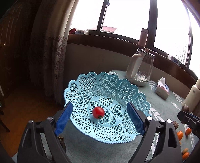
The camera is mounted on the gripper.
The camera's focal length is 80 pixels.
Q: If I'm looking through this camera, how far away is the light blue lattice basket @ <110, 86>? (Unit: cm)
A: Approximately 26 cm.
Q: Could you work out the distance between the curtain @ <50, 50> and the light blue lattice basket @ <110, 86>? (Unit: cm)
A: Approximately 85 cm.
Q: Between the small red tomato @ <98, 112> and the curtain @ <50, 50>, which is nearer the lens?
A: The small red tomato.
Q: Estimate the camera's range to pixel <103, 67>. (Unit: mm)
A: Approximately 687 mm.
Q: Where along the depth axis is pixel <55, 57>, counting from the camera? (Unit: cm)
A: Approximately 67 cm.
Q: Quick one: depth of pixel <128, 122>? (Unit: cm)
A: Approximately 16 cm.
